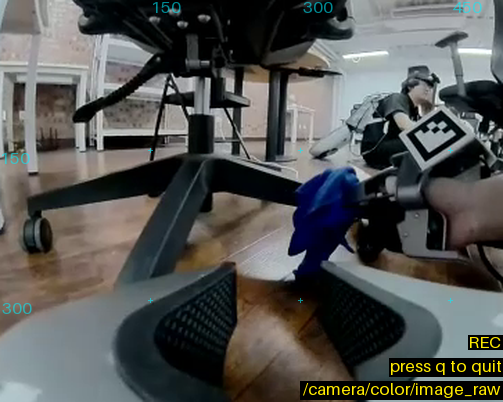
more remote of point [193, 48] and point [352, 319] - Point [193, 48]
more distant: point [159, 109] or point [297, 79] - Point [297, 79]
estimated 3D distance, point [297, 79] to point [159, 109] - 1.31 metres
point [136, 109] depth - 2.32 metres
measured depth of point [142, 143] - 2.36 metres
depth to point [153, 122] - 2.53 metres
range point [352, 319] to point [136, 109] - 2.95 metres
